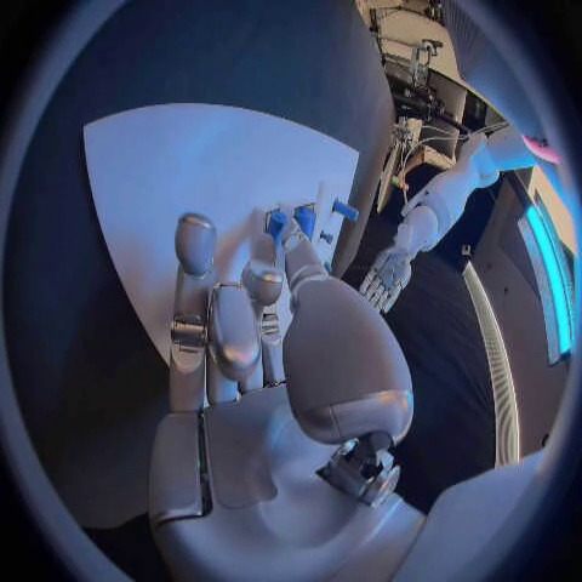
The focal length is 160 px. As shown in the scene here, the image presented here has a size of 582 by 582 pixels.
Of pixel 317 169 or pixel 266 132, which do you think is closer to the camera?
pixel 266 132

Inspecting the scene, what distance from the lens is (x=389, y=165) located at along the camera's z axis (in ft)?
3.959

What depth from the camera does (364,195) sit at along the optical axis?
1.476 feet

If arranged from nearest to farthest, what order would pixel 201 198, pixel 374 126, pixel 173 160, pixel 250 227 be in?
1. pixel 173 160
2. pixel 201 198
3. pixel 250 227
4. pixel 374 126

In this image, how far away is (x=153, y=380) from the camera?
0.110 metres

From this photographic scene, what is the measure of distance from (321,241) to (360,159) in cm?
19.9

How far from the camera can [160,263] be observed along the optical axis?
3.44 inches

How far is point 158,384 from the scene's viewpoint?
11.6cm

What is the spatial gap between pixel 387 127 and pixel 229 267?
643mm

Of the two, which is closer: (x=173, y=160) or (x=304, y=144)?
(x=173, y=160)

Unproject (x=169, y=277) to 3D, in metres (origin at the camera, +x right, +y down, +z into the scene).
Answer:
(-0.082, -0.007, 0.096)

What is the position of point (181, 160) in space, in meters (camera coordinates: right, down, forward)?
(-0.062, -0.060, 0.072)

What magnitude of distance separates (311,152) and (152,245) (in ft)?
0.574

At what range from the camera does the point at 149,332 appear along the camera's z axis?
95 millimetres

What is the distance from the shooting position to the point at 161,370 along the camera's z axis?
4.57 inches

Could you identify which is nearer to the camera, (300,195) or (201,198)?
(201,198)

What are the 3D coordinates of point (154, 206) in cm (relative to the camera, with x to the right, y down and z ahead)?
(-7.6, -3.8, 7.0)

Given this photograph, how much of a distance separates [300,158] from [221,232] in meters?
0.107

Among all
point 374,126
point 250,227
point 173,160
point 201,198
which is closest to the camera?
point 173,160

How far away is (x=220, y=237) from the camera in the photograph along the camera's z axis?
0.120m

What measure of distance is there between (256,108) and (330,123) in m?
0.128

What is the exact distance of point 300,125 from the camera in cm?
13.2

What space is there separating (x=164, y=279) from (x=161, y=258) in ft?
0.042
